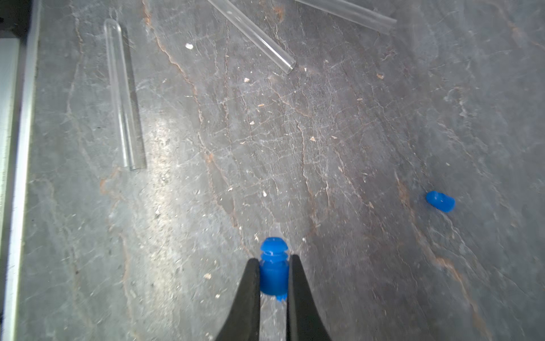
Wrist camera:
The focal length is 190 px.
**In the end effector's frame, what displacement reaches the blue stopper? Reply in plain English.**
0.1 inches right, 0.3 inches up and 0.1 inches back in the hand's frame.

